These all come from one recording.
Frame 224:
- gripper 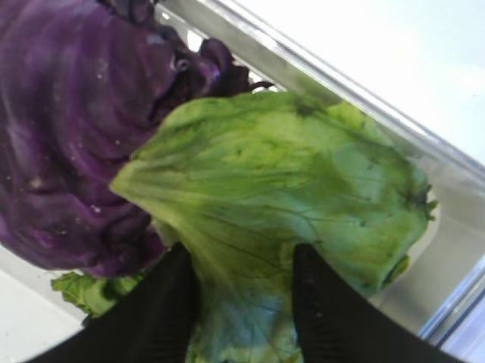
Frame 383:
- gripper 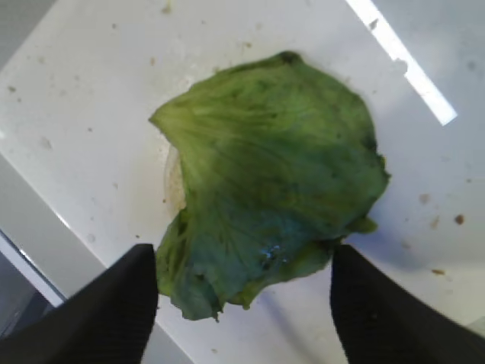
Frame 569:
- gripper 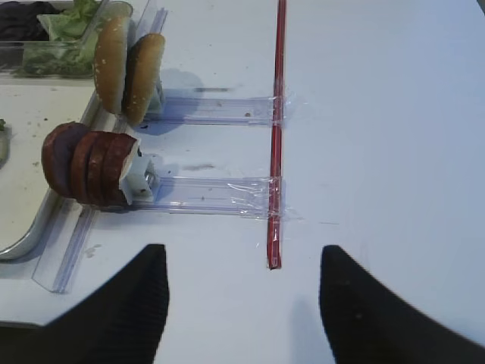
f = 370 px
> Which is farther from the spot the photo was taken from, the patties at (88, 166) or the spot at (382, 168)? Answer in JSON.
{"answer": "spot at (382, 168)"}
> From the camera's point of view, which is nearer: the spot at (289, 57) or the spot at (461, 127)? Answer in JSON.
{"answer": "spot at (461, 127)"}
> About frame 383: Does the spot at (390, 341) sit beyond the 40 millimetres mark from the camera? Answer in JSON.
{"answer": true}
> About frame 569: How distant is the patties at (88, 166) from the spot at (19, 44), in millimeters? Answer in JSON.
{"answer_mm": 227}
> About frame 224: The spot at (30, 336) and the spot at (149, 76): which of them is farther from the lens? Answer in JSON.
{"answer": "spot at (30, 336)"}
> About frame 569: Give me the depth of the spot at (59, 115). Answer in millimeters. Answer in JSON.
{"answer_mm": 408}
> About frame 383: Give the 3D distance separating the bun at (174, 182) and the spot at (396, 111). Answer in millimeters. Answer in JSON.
{"answer_mm": 103}
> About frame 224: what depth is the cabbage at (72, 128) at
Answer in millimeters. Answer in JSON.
{"answer_mm": 110}
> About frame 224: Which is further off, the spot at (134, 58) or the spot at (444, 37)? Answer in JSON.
{"answer": "spot at (444, 37)"}
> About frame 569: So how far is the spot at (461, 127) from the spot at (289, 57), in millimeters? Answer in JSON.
{"answer_mm": 205}
